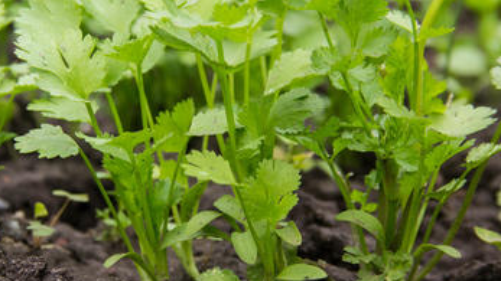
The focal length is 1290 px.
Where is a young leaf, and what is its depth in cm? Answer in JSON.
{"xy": [462, 120], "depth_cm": 44.5}
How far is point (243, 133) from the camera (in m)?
0.468
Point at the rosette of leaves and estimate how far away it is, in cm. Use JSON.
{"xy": [378, 104], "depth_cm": 44.5}
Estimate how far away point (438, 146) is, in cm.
45.1
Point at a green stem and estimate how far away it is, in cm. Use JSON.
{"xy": [472, 186], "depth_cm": 47.3}
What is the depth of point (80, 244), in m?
0.541
